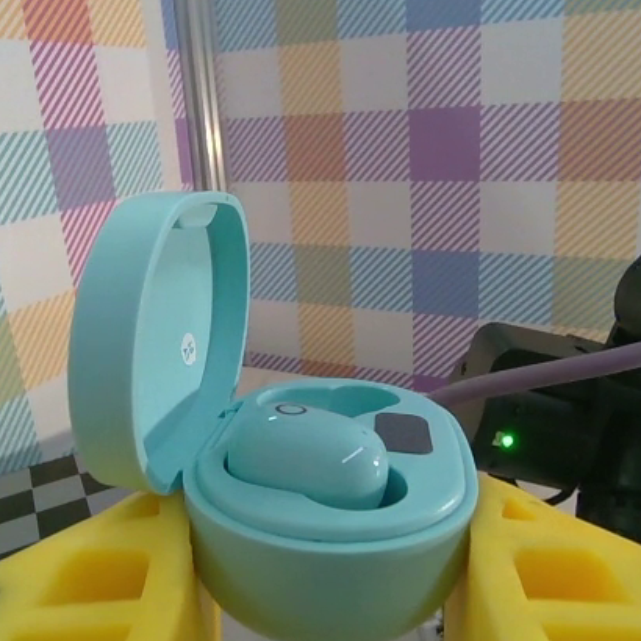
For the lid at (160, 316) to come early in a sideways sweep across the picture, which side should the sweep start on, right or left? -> left
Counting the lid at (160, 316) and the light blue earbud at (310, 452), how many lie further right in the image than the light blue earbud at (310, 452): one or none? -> none
